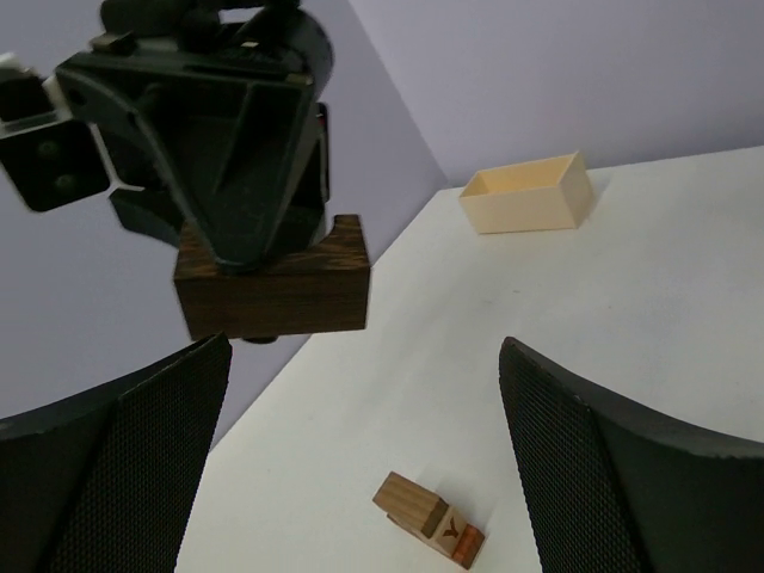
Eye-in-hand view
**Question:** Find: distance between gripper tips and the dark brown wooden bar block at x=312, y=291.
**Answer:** 0.023 m.

